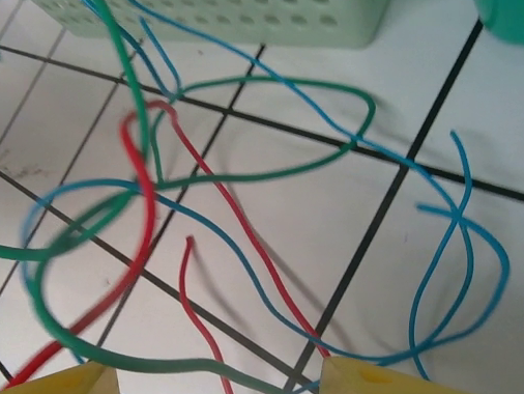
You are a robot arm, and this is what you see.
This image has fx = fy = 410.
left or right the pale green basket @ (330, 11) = right
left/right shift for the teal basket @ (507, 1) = right 9.6 cm
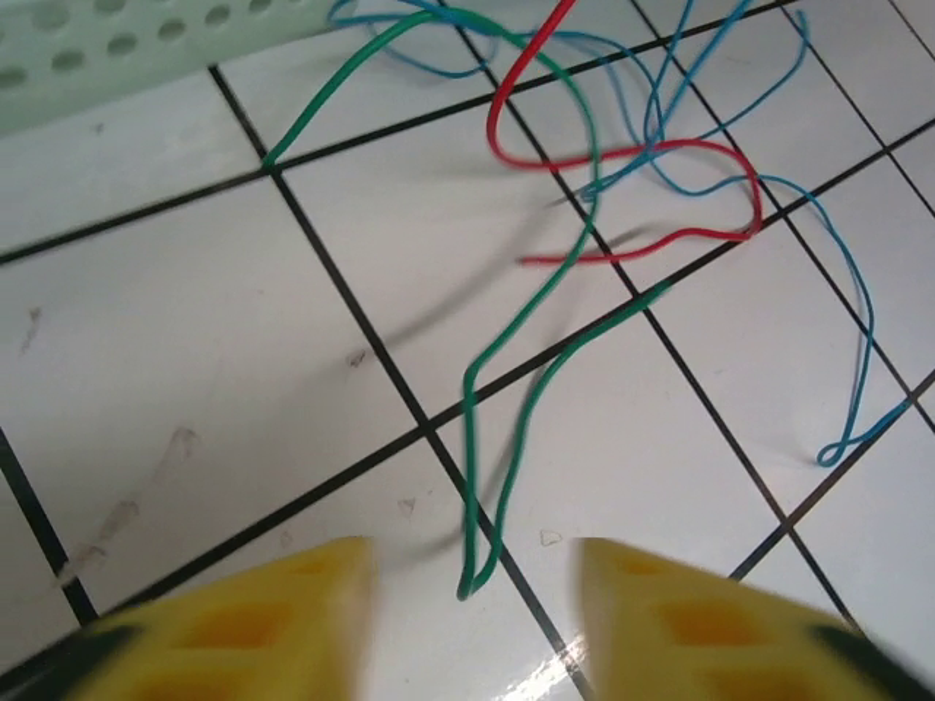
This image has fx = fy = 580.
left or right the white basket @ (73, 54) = left
